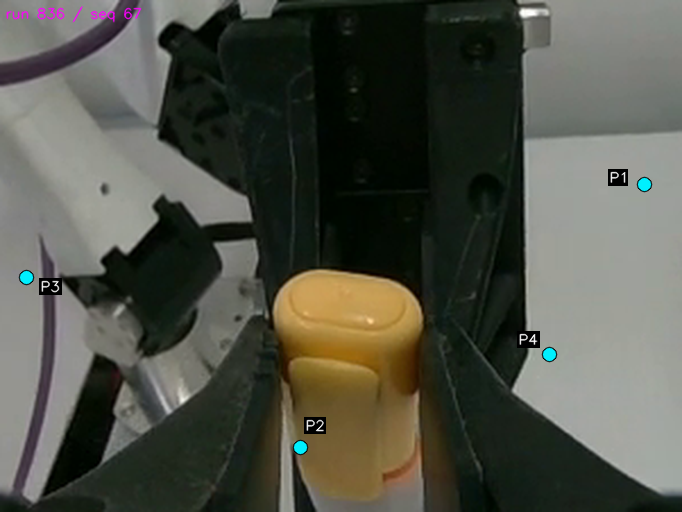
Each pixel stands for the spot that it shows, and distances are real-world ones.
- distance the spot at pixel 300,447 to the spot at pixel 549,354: 50.0 centimeters
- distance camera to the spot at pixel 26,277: 76.2 centimeters
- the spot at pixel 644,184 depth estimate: 72.3 centimeters
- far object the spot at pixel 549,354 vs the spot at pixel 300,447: The spot at pixel 549,354
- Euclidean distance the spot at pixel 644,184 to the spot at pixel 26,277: 52.3 centimeters
